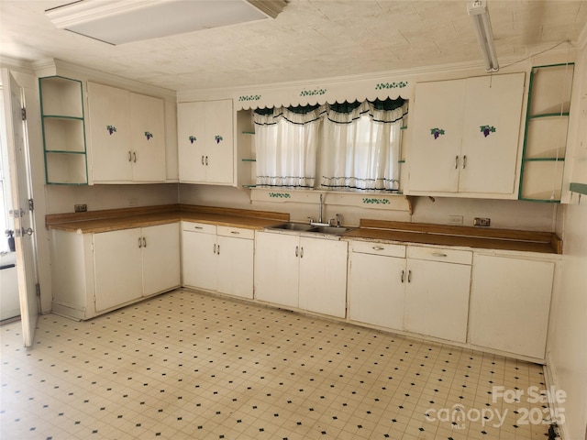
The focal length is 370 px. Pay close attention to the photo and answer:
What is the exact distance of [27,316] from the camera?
120 inches

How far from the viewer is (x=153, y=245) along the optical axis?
4.27 metres

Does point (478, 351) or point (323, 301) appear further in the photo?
point (323, 301)

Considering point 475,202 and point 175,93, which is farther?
point 175,93

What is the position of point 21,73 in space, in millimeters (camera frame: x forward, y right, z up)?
(3510, -2557, 1376)

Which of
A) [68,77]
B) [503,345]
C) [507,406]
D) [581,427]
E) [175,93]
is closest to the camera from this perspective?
[581,427]

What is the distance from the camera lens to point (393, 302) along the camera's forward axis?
3.43 meters

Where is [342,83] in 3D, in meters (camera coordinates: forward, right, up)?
(3.77, 0.50, 1.38)

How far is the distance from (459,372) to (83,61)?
425 cm

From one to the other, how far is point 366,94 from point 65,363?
11.5 ft

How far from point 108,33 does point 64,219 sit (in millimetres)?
2187

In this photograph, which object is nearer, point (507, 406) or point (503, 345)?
point (507, 406)

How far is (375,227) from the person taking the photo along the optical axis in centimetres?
401

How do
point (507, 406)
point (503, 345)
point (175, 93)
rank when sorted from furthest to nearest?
point (175, 93), point (503, 345), point (507, 406)

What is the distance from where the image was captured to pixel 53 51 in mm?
3230

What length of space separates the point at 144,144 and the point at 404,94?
9.68 ft

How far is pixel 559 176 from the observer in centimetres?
293

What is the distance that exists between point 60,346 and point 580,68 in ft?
15.1

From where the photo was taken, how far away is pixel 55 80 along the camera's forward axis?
374cm

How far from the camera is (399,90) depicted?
3.53 m

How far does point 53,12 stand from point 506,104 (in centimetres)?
335

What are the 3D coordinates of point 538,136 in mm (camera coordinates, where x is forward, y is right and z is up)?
(3006, 1976, 676)

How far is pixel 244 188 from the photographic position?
475 cm
